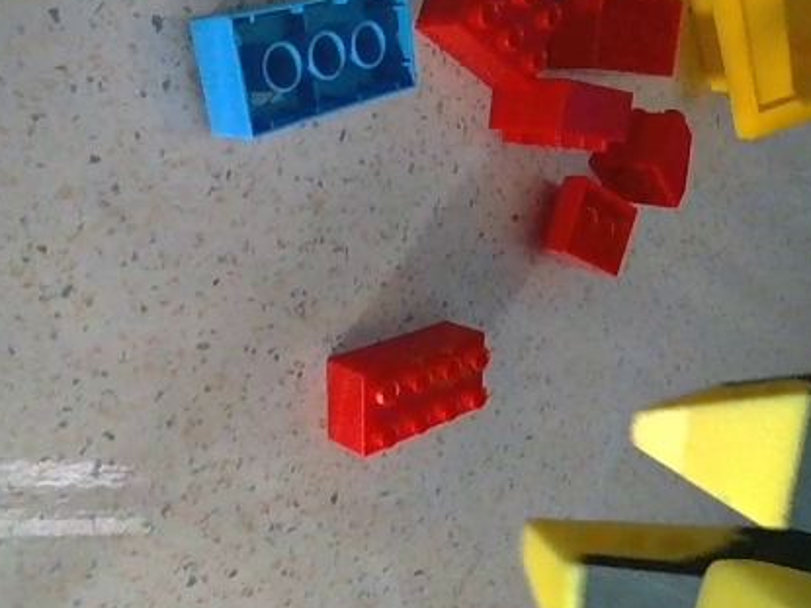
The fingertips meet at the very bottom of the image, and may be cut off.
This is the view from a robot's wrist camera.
In the plane perpendicular to the gripper's axis, the tool must move to align with the blue brick @ <280, 63> by 1.0 centimeters left and 4.1 centimeters up.
Depth-wise, along the approach, the blue brick @ <280, 63> lies in front of the fingers by 14.4 centimeters.
